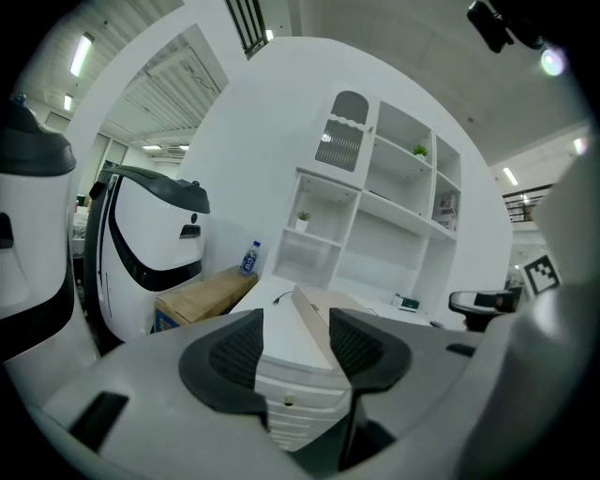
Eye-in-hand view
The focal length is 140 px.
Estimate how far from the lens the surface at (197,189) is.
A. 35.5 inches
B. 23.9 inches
B
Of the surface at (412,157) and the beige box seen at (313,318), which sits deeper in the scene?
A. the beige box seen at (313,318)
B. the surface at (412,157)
B
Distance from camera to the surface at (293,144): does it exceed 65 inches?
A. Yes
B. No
B
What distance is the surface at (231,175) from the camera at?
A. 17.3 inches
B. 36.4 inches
B
